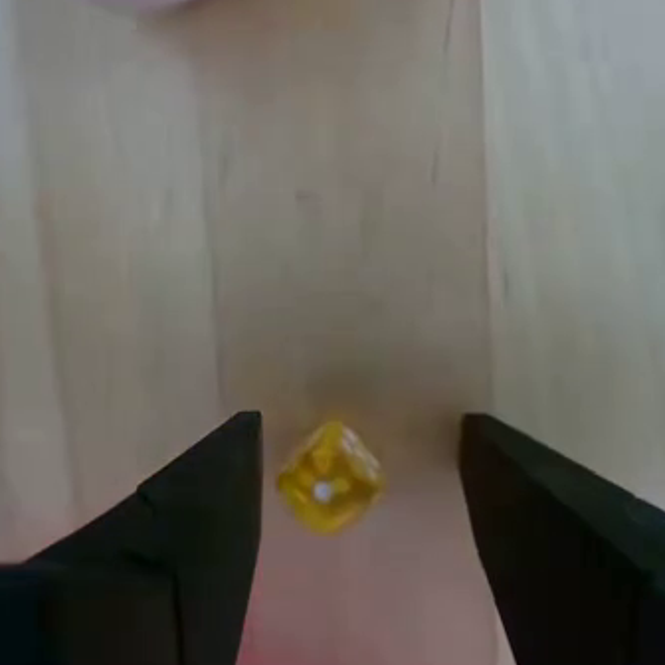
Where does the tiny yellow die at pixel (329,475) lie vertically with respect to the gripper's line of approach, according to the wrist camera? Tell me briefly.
Looks like 0.3cm down.

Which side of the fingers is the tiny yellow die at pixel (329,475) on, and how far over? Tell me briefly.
For the tiny yellow die at pixel (329,475): 0.5cm left.

